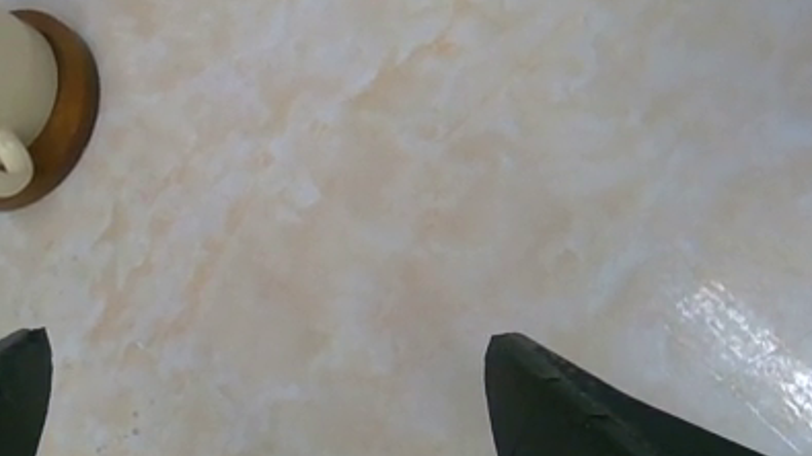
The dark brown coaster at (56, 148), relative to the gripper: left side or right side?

The dark brown coaster at (56, 148)? left.

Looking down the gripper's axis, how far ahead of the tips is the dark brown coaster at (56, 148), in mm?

213 mm in the pointing direction.

